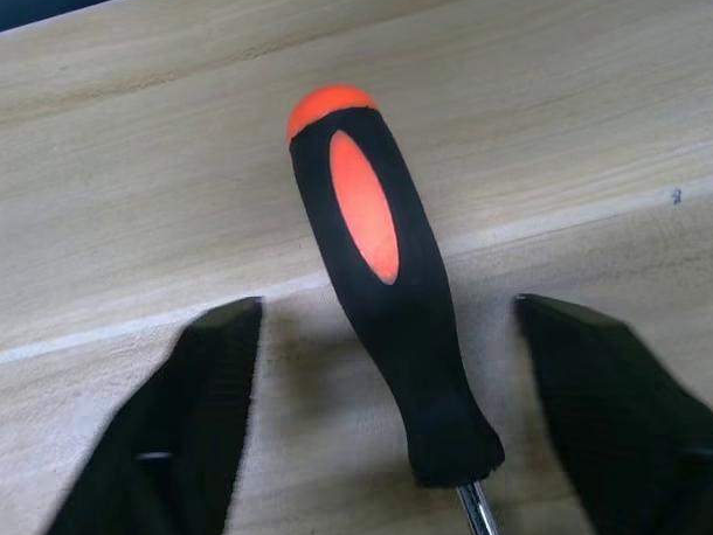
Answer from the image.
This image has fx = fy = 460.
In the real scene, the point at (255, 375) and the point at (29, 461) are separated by 6.4 cm, point to point.
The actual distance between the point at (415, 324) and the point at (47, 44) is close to 13.6 cm.
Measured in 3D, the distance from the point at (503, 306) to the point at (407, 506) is 4.9 cm.
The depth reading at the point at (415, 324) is 9.1 cm.
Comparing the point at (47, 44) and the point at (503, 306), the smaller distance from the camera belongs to the point at (503, 306).
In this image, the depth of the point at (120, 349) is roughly 11.4 cm.
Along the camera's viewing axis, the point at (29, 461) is 11.1 cm out.
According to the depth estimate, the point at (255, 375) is 10.0 cm from the camera.
